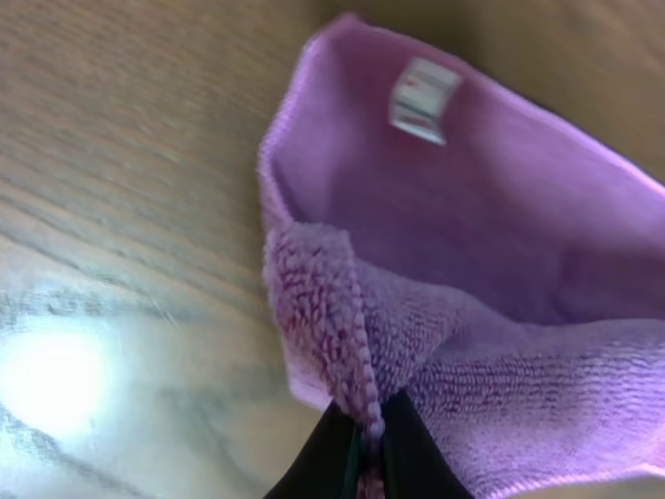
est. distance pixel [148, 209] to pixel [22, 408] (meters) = 0.08
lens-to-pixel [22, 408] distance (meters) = 0.16
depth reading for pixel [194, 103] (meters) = 0.17
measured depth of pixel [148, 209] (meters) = 0.16
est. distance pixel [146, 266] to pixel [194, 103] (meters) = 0.06
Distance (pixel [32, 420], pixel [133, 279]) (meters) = 0.06
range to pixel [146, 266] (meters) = 0.17
